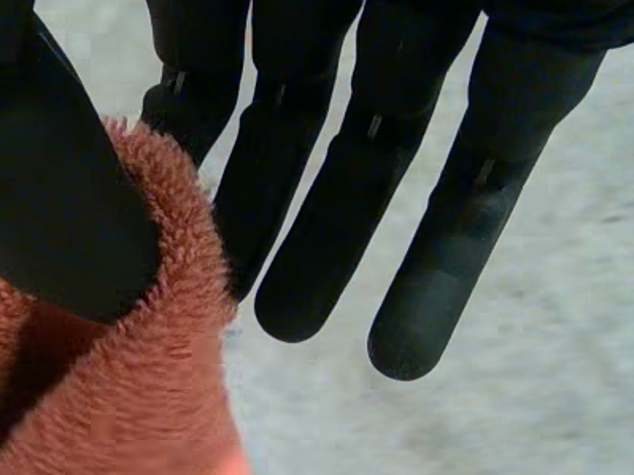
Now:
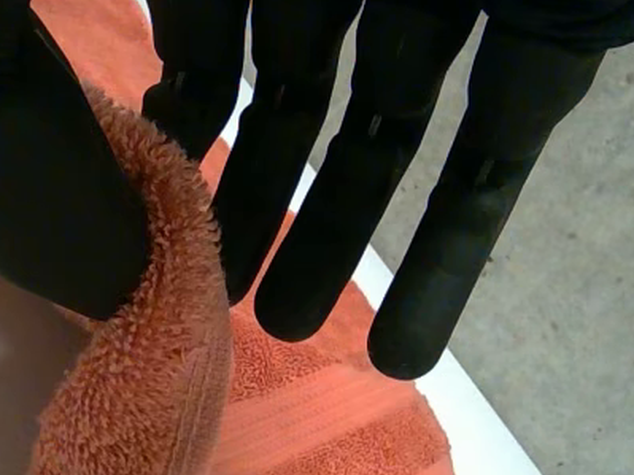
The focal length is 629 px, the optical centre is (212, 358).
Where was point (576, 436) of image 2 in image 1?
out of view
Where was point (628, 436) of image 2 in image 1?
out of view
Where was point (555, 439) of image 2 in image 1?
out of view
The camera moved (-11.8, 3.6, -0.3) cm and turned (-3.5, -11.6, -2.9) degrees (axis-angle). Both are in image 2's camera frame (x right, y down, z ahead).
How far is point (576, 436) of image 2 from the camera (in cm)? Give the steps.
Same point in image 1: out of view, so can't triangulate
Depth ≈ 55.0 cm
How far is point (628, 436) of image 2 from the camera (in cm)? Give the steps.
Same point in image 1: out of view, so can't triangulate
Depth ≈ 52.9 cm
